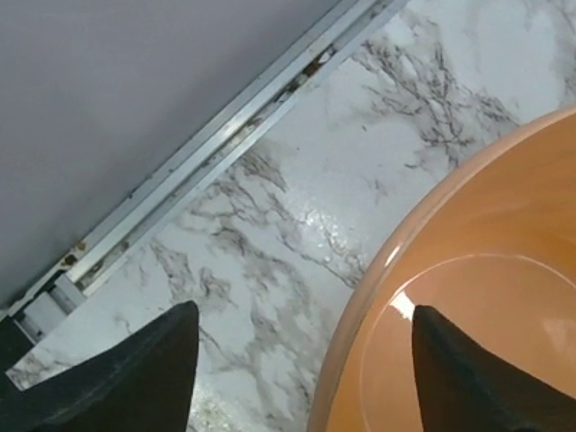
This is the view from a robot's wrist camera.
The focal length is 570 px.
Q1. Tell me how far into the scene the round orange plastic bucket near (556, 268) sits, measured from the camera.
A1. Approximately 36.3 cm

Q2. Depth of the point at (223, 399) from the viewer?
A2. Approximately 38.4 cm

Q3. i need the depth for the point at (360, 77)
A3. Approximately 41.5 cm

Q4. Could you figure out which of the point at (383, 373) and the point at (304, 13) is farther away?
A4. The point at (304, 13)

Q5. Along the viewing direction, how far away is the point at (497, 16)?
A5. Approximately 41.4 cm

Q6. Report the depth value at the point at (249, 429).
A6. Approximately 37.9 cm

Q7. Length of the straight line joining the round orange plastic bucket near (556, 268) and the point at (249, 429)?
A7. Approximately 23.4 cm

